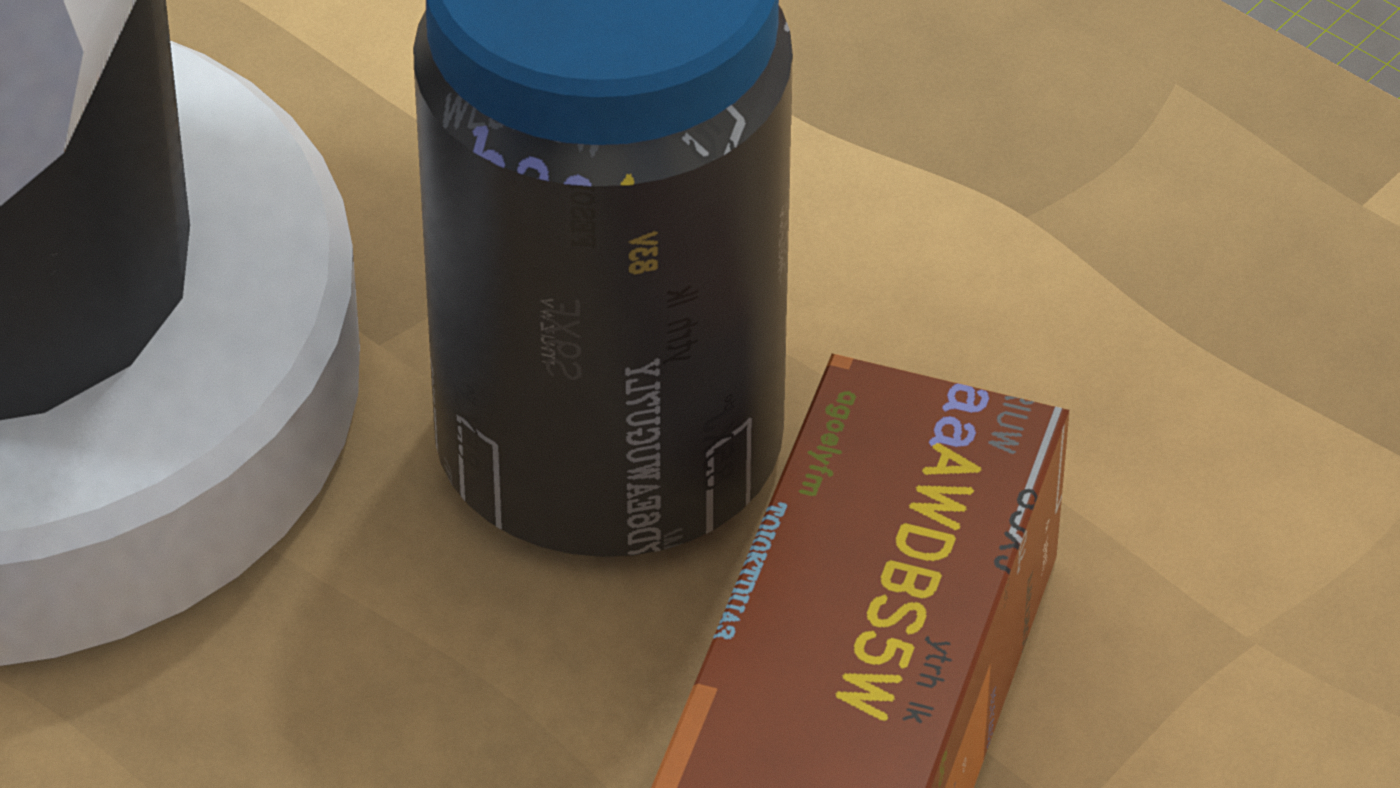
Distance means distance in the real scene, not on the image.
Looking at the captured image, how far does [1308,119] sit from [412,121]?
0.177 meters

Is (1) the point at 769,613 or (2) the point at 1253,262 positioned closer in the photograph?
(1) the point at 769,613

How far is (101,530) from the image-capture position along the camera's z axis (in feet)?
2.744

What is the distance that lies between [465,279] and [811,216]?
4.81 inches

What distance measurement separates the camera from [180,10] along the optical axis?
3.188 feet

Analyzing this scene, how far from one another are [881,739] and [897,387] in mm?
78

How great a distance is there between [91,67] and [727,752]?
153 mm

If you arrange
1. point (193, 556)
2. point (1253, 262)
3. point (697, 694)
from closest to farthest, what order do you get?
point (697, 694) < point (193, 556) < point (1253, 262)

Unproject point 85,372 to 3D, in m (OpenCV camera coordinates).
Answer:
(-0.108, -0.004, 0.852)

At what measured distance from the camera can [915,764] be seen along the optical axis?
2.594 ft

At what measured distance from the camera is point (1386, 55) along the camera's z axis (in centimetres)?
193.6

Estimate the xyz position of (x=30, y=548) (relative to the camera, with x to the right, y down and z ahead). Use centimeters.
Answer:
(-11.6, 2.7, 83.4)

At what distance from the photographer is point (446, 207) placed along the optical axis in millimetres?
821

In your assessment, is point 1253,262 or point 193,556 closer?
point 193,556

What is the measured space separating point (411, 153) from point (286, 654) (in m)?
0.127

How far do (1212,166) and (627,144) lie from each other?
184 millimetres

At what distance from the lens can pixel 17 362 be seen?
33.08 inches

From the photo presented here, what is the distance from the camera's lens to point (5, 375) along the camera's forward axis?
842 mm

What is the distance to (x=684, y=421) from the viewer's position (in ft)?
2.773

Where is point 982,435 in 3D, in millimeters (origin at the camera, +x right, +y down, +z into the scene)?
(49, 7, 839)

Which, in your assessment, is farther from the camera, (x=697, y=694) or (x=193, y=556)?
(x=193, y=556)

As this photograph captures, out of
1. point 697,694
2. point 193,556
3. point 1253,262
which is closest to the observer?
point 697,694

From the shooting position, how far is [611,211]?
31.57 inches
